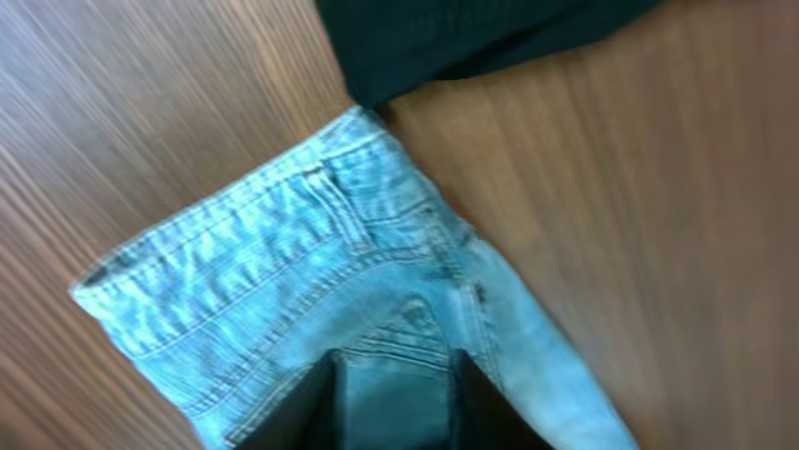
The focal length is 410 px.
To aim the arm at the black garment at (408, 43), jog it 0 cm to the right and 7 cm up.
The black garment at (408, 43) sits 15 cm from the camera.
